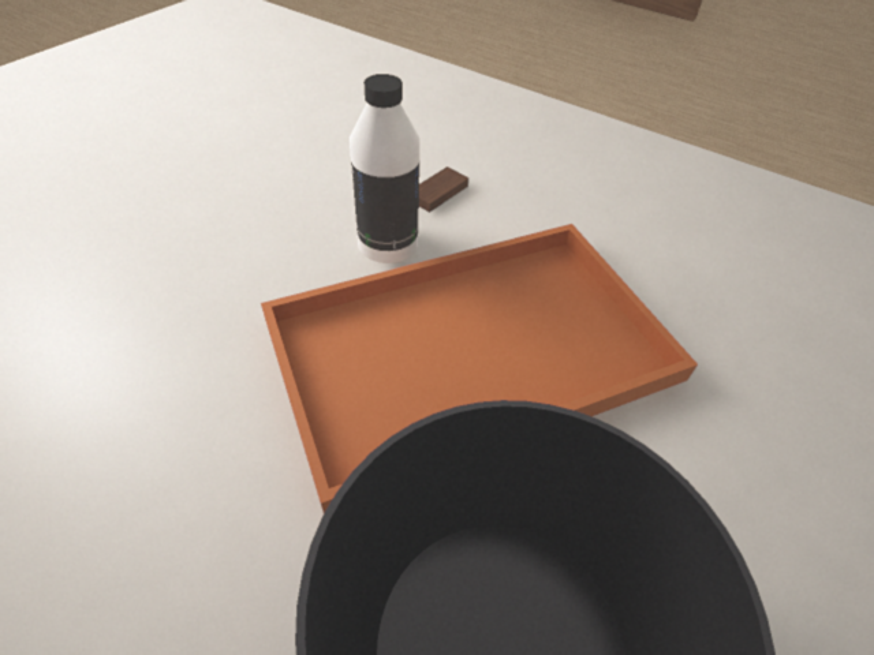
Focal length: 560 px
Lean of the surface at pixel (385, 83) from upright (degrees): 89
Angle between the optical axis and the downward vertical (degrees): 41
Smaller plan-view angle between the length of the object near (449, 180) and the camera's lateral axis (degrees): 49
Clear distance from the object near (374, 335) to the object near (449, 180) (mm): 89
